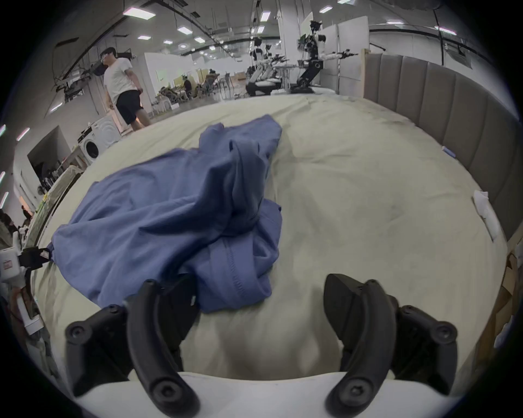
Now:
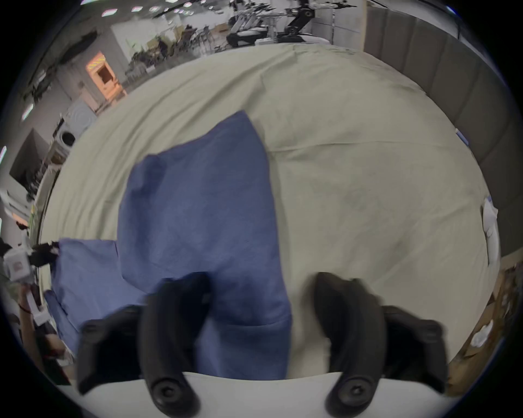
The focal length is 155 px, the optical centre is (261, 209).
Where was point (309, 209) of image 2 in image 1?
[327, 184]
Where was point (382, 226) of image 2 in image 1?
[377, 196]
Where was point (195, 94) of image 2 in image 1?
[236, 125]
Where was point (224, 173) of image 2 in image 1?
[269, 166]
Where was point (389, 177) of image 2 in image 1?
[379, 172]
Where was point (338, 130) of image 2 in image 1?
[341, 149]
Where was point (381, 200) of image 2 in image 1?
[374, 183]
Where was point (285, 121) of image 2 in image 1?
[305, 144]
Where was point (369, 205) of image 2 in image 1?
[366, 184]
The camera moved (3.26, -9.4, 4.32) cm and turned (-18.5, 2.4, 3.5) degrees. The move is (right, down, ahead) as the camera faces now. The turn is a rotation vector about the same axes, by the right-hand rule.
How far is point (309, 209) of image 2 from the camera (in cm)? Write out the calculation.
Same point in image 1: (327, 184)
Lens distortion: small
Corrected for the turn = (327, 184) rotated by (18.5, -2.4, -3.5) degrees = (323, 124)
Shift in y = 124 - 209 = -85 px
Pixels from centre = 124 - 209 = -85 px
Depth = (focal length * move down - pixels from centre * move ahead) / shift = (155 * (-9.4) - (-85) * 4.32) / (-85) = (-1457 - (-367.2)) / (-85) = -1089.8 / (-85) = 12.8 cm
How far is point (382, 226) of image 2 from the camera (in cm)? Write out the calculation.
Same point in image 1: (377, 196)
Lens distortion: too large to triangulate
Estimated depth ~ 11.2 cm
